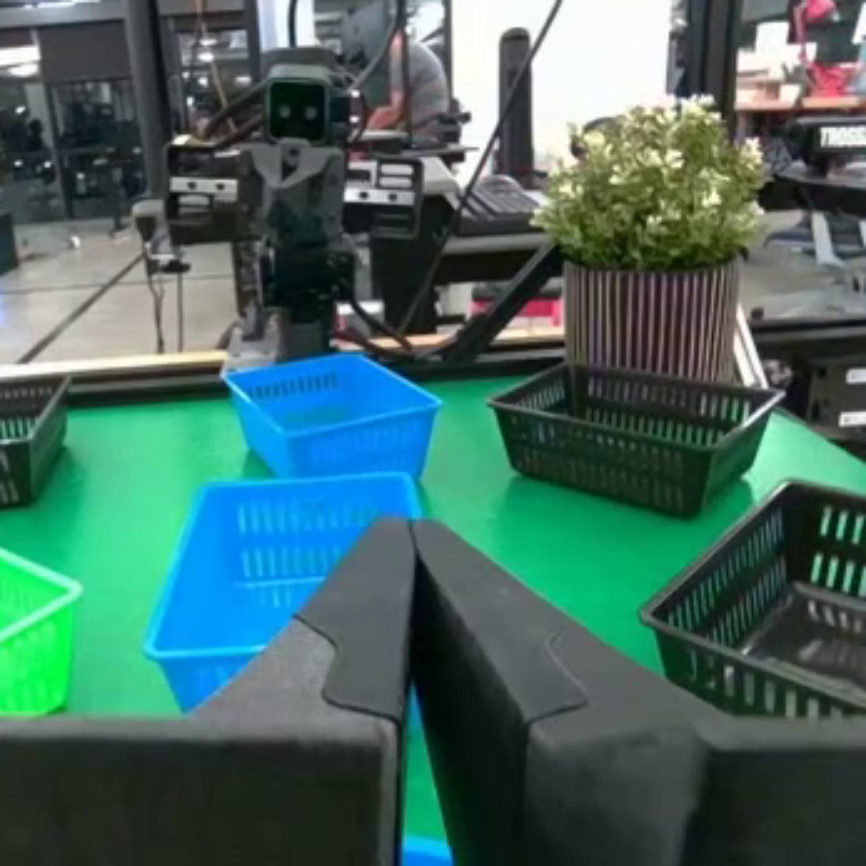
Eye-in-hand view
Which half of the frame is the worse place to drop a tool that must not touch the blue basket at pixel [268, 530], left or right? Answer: left
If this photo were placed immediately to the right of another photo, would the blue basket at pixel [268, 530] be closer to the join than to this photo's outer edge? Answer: yes
